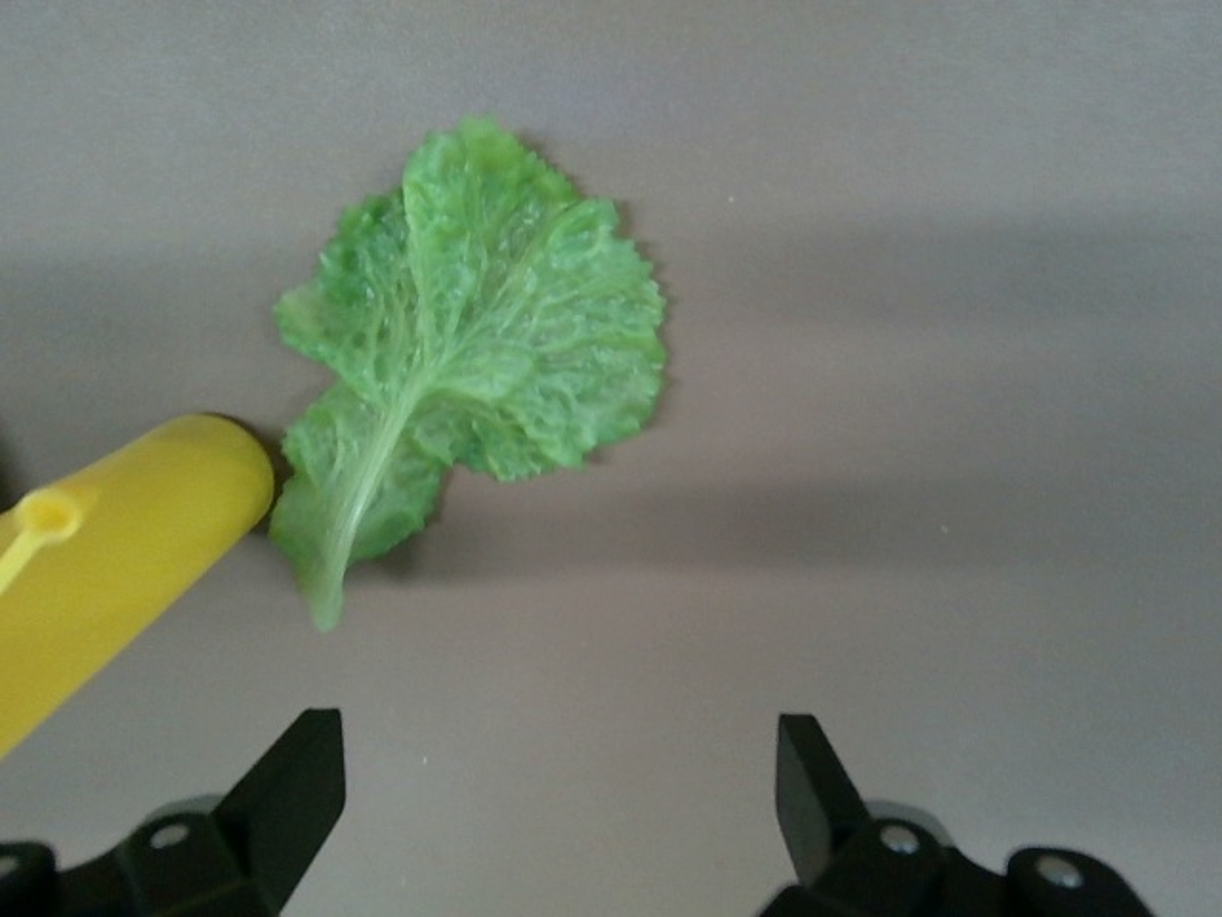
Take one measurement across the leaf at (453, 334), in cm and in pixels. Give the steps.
Real span ~ 13.6 cm
Opposite edges: (284, 444), (619, 229)
Apparent span = sqrt((619 - 284)**2 + (444 - 229)**2) = 398 px
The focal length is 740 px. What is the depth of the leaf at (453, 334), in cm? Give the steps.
Distance from the camera = focal length * real span / apparent span = 740 * 13.6 / 398 = 25.3 cm
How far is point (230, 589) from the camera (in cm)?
30.2
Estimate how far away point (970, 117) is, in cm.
22.3
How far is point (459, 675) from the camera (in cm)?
31.4
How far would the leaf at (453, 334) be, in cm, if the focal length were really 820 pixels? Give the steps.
Distance from the camera = focal length * real span / apparent span = 820 * 13.6 / 398 = 28.0 cm
